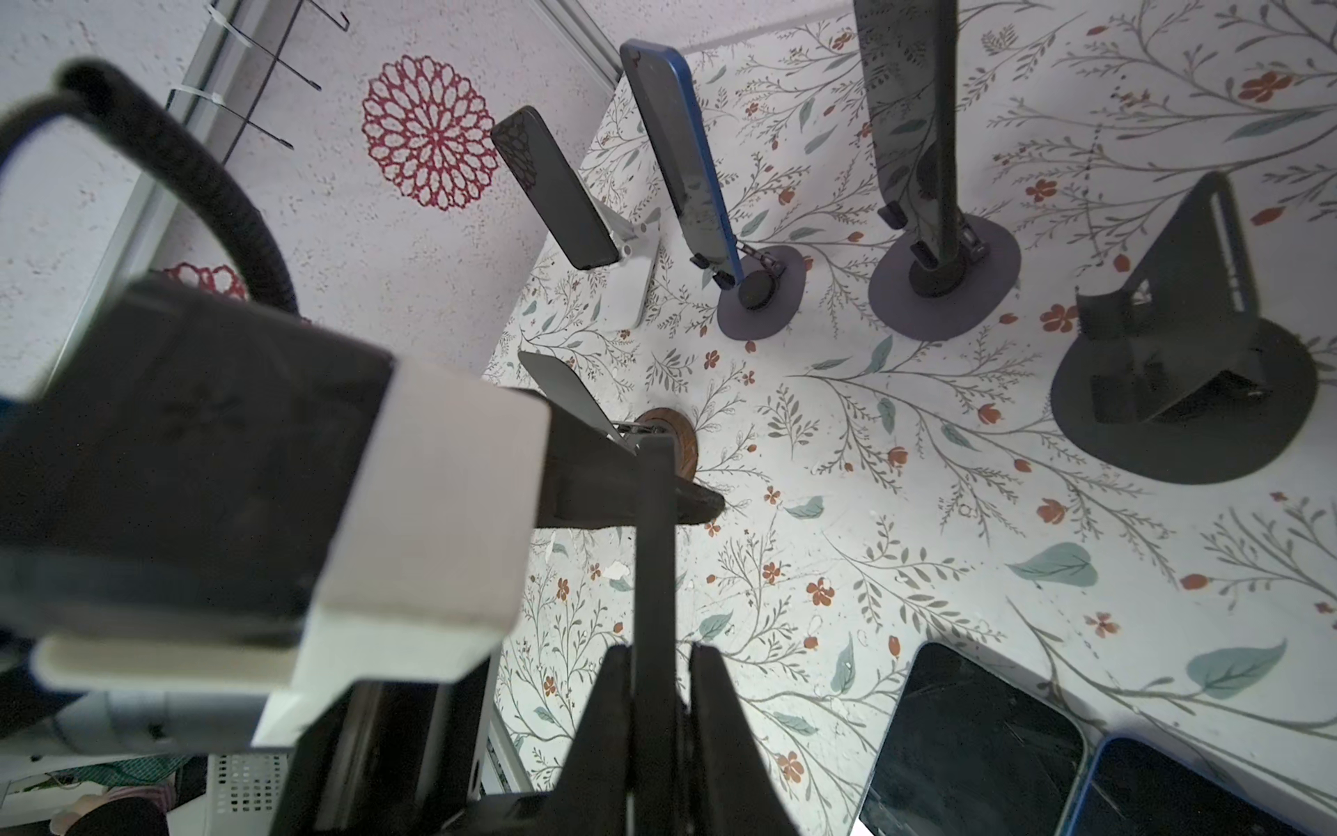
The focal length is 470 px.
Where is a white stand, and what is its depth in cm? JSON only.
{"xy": [638, 239], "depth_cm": 53.1}
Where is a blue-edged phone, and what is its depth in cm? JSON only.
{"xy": [657, 71], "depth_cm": 25.3}
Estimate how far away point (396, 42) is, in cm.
57.6
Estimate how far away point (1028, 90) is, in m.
0.309
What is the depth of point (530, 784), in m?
0.410
